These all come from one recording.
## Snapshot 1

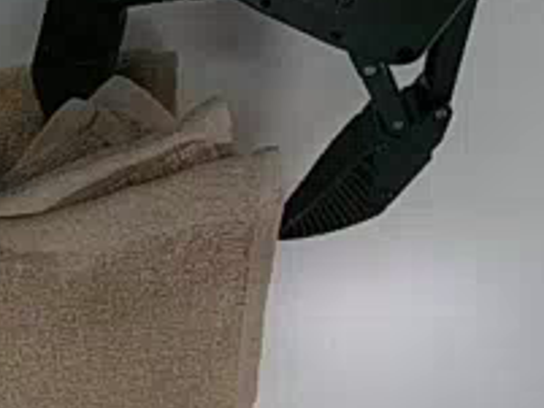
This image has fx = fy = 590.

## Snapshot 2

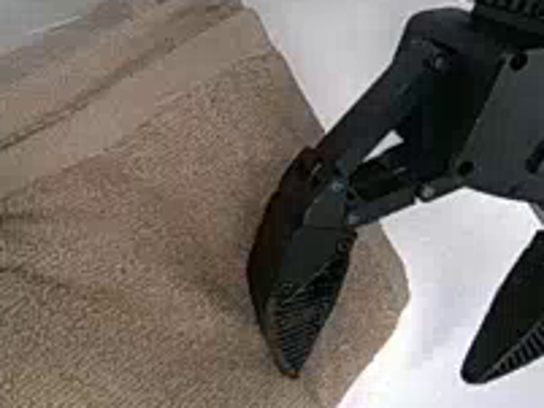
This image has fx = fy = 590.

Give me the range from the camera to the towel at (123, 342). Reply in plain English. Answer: Relative to the camera, the towel at (123, 342) sits at a depth of 20.8 cm.
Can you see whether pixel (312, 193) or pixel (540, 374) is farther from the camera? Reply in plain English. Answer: In this photo, of pixel (312, 193) and pixel (540, 374), the more distant one is pixel (540, 374).
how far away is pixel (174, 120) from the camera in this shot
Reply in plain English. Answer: The estimated depth of pixel (174, 120) from the camera is 22.3 cm.
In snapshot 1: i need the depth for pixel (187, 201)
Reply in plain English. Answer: The distance between the lens and pixel (187, 201) is 21.0 cm.
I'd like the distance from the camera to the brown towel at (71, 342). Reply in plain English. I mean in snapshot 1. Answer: The depth of the brown towel at (71, 342) is 23.4 cm.
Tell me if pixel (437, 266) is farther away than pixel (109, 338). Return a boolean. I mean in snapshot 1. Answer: true
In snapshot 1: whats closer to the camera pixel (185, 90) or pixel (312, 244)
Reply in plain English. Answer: Between pixel (185, 90) and pixel (312, 244), the one that comes first in depth is pixel (185, 90).
